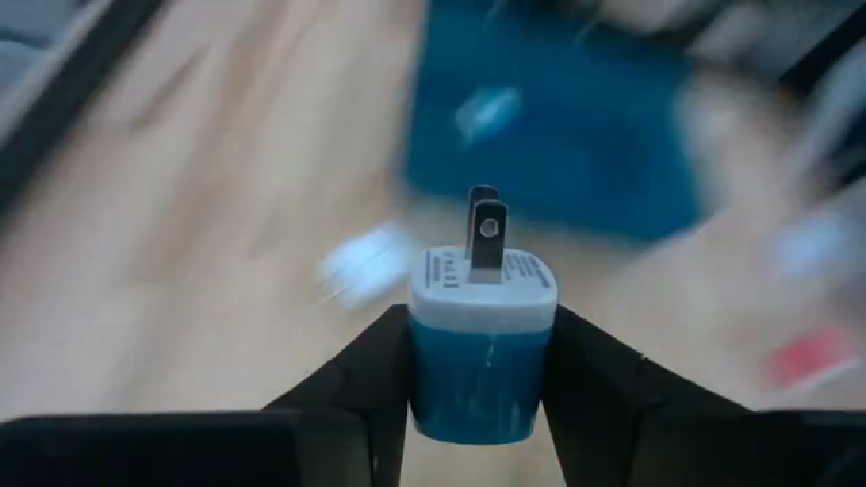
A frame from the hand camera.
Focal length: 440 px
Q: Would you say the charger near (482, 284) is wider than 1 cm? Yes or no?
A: yes
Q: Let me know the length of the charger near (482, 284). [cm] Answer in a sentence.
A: The longest measurement of the charger near (482, 284) is around 6 cm.
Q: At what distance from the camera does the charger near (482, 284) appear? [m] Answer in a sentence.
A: The charger near (482, 284) sits 0.09 m from the camera.
